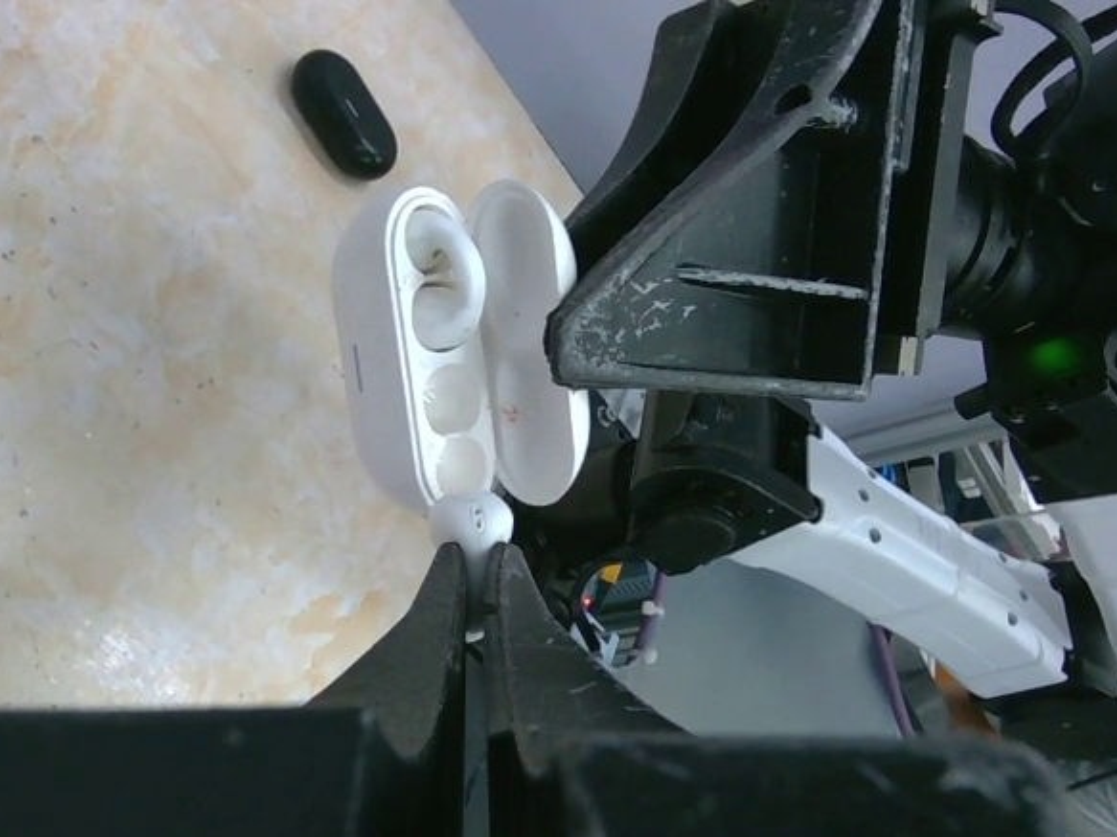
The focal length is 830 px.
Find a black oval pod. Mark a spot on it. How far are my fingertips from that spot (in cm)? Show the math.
Where the fingertips would meet: pixel (481, 567), depth ≈ 14.9 cm
Black oval pod: pixel (345, 119), depth ≈ 40.5 cm
Forward = object depth - fingertip depth = 40.5 - 14.9 = 25.6 cm
Right of the fingertips ≈ -6.6 cm
Down from the fingertips ≈ -18.6 cm
Total distance = √(forward² + right² + down²) = √(25.6² + (-6.6)² + (-18.6)²) = 32.3 cm
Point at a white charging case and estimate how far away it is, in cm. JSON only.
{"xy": [464, 420], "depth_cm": 16.7}
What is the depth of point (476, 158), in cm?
51.2
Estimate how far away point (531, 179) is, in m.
0.551
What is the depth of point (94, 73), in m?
0.336
